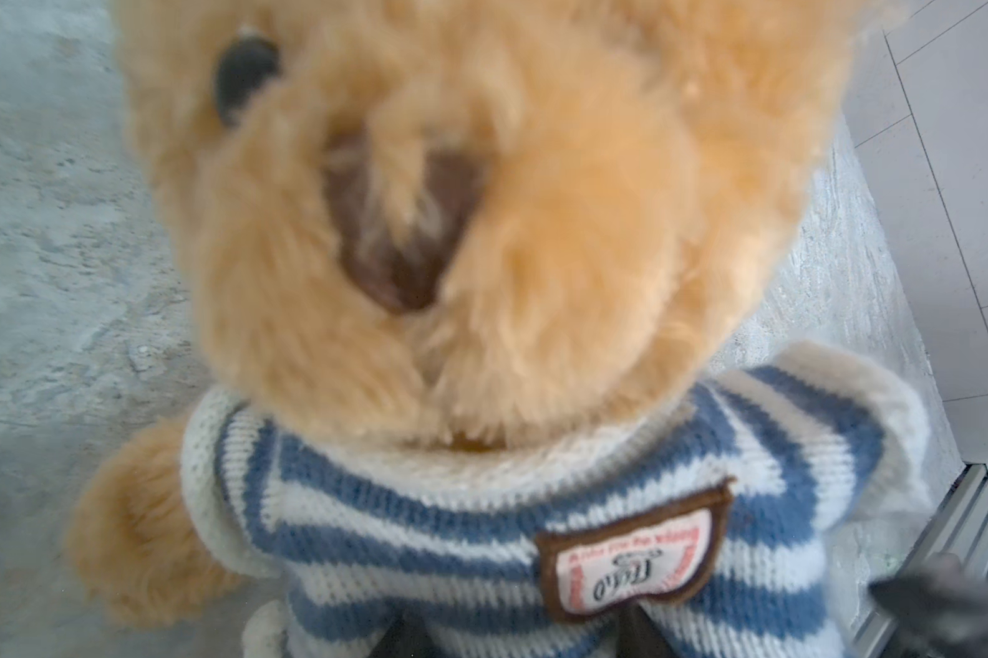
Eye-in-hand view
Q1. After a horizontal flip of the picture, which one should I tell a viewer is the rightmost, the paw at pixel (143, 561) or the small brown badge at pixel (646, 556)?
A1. the paw

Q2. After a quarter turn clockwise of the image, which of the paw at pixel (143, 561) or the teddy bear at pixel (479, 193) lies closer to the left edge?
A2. the paw

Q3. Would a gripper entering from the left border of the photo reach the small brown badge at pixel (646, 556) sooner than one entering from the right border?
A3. no

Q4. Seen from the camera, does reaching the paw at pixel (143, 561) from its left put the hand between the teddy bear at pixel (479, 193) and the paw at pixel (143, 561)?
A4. no

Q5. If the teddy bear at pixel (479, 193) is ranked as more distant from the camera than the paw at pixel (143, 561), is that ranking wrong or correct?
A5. wrong

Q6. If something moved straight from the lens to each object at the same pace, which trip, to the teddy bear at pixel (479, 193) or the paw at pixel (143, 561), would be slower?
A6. the paw

